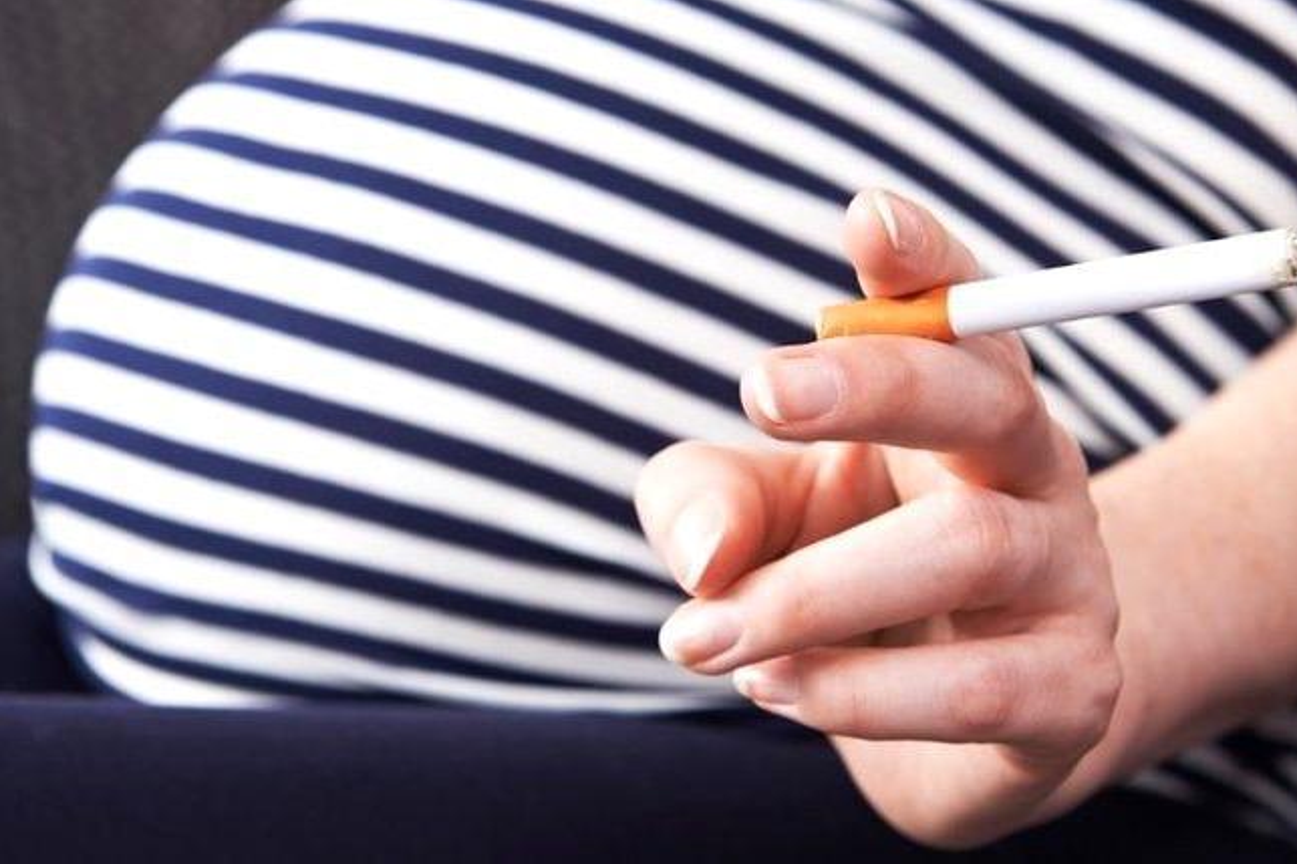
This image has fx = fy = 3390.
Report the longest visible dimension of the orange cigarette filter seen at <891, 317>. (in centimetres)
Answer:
2.0cm
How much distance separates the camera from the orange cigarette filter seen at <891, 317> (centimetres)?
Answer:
51.7cm
